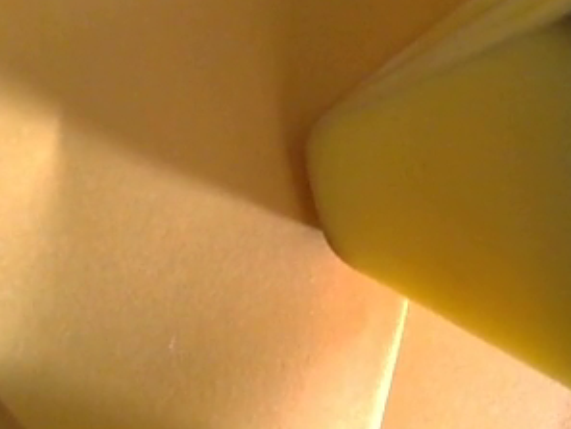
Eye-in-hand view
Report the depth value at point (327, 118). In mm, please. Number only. 78
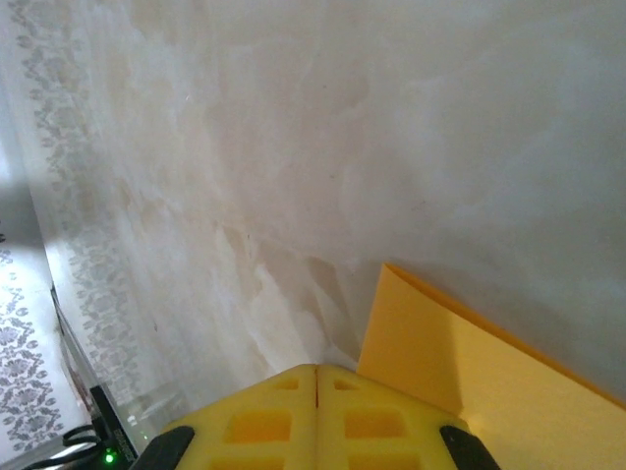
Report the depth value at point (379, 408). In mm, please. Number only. 70
